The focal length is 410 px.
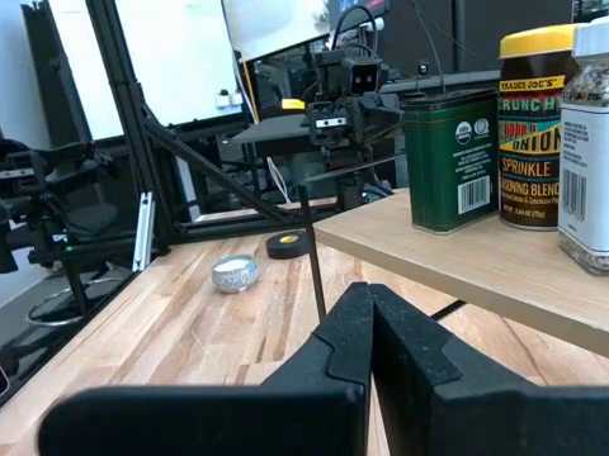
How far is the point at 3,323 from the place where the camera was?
237.4cm

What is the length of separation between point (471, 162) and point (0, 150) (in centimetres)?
85.4

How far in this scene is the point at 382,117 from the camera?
0.529m

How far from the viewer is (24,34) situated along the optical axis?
2.770 metres

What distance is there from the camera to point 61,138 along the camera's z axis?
284.8 centimetres

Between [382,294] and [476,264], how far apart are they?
0.447ft

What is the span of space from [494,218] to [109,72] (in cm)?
66.5

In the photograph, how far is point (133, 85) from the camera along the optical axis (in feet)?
2.332

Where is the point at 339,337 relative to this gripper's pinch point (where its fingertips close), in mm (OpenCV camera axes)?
(-12, 1, -35)

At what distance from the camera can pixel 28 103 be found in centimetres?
274.3

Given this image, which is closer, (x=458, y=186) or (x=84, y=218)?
(x=458, y=186)

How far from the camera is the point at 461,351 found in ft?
0.218

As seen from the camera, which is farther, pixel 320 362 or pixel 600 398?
pixel 320 362

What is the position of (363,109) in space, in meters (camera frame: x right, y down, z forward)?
(0.079, -0.158, 0.542)

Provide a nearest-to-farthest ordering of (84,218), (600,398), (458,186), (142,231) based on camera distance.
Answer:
(600,398)
(458,186)
(142,231)
(84,218)

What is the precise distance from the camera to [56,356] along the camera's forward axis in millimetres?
482

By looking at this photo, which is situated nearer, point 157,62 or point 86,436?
point 86,436

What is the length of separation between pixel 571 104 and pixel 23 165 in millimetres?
883

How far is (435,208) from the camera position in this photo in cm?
25.4

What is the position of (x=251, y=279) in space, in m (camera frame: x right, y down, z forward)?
(-0.070, 0.070, 0.564)

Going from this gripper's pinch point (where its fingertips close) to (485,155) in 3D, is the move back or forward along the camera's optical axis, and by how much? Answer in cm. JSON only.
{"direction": "forward", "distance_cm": 15.0}

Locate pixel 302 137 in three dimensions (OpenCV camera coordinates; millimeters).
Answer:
(-1, -122, 554)

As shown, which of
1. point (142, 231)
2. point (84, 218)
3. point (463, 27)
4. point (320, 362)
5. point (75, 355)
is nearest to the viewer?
point (320, 362)

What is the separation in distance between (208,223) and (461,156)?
659 millimetres

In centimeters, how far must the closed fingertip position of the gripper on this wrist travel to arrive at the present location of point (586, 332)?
10.2

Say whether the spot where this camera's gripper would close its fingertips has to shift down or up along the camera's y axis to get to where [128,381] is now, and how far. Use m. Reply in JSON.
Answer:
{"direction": "down", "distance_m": 0.132}

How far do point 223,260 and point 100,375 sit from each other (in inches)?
8.26
